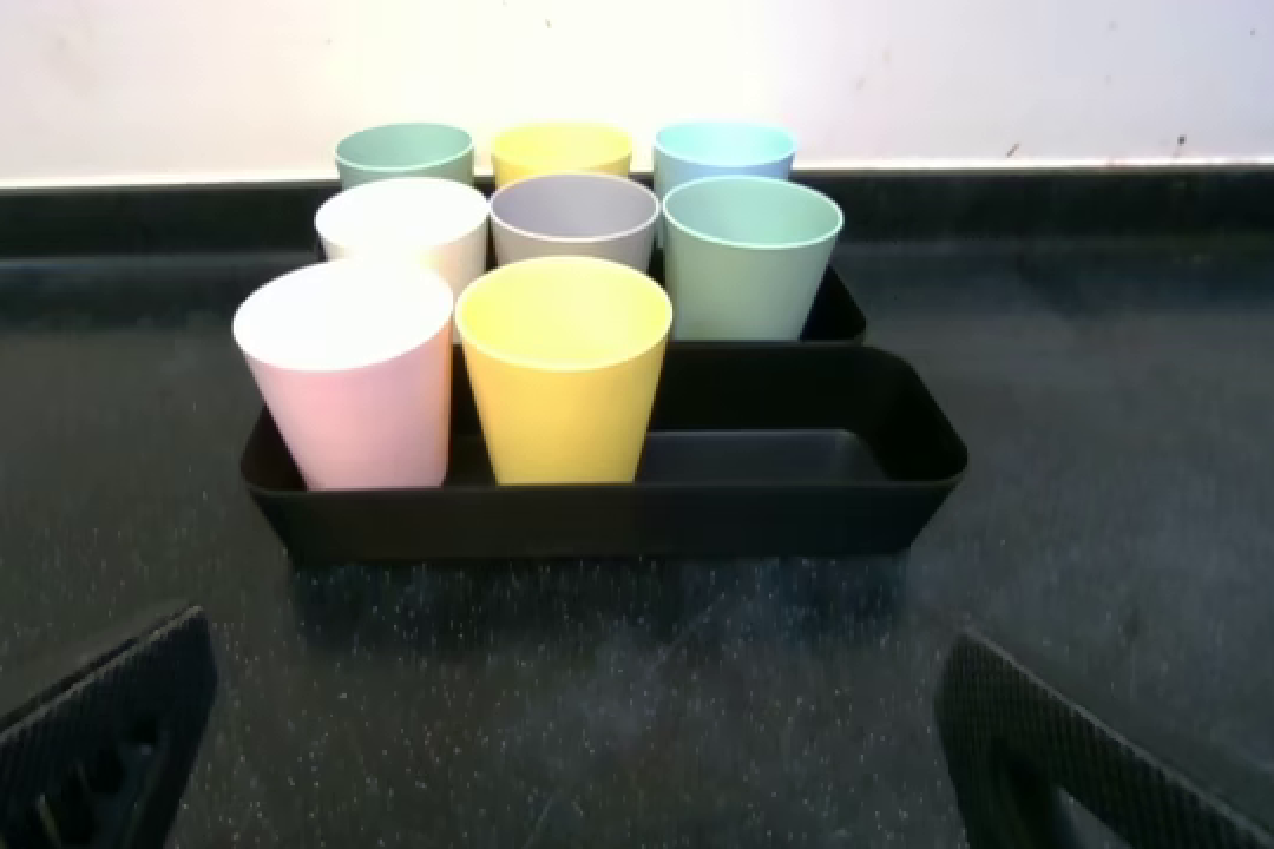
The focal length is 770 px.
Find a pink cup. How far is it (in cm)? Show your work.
Location: (340, 326)
Edges: (343, 260), (343, 486)
Apparent size = 486 - 260 = 226 px
Real size ≈ 8.5 cm
Depth = focal length * real size / apparent size = 770 * 8.5 / 226 = 29.0 cm
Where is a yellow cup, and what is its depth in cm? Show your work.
Location: (565, 317)
Edges: (563, 255), (563, 482)
Apparent size = 482 - 255 = 227 px
Real size ≈ 8.6 cm
Depth = focal length * real size / apparent size = 770 * 8.6 / 227 = 29.2 cm
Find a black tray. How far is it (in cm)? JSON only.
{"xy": [805, 451], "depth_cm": 33.6}
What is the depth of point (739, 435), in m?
0.343
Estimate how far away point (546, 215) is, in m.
0.371
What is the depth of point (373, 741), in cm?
23.9
